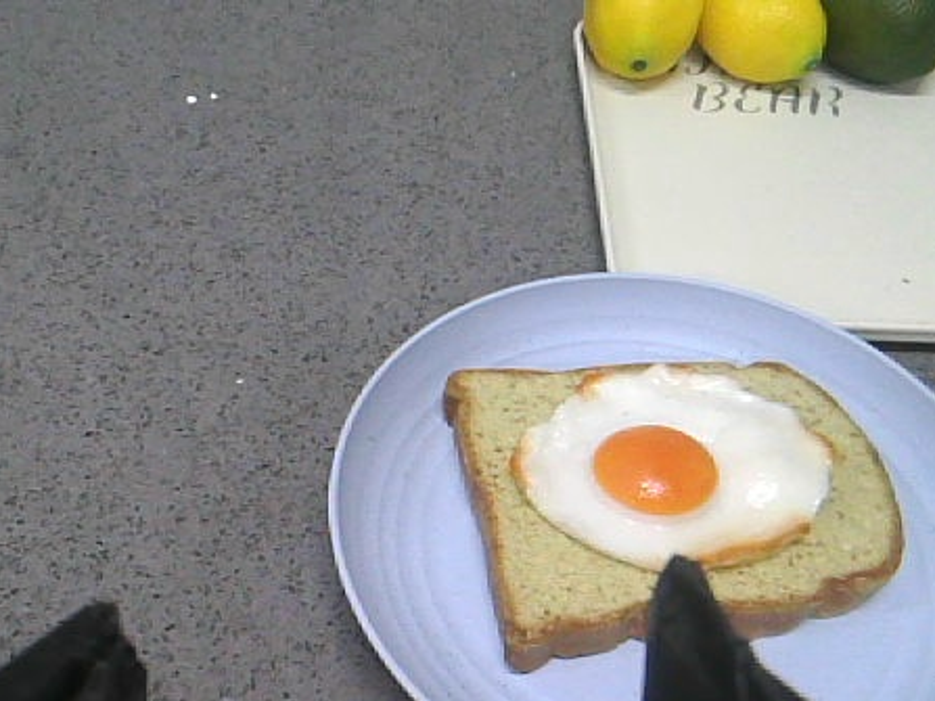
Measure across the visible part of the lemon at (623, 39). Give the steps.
True size ≈ 5.5 cm
Edges: (586, 39), (693, 39)
Size in the image = 693 − 586 = 107 px
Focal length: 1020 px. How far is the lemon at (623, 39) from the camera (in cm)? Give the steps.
Distance = focal length × true size ÷ size in the image = 1020 × 5.5 ÷ 107 = 52.4 cm
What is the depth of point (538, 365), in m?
0.40
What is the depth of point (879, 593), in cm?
34.4
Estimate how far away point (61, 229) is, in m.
0.47
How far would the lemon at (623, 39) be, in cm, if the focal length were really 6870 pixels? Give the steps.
Distance = focal length × true size ÷ size in the image = 6870 × 5.5 ÷ 107 = 353.1 cm
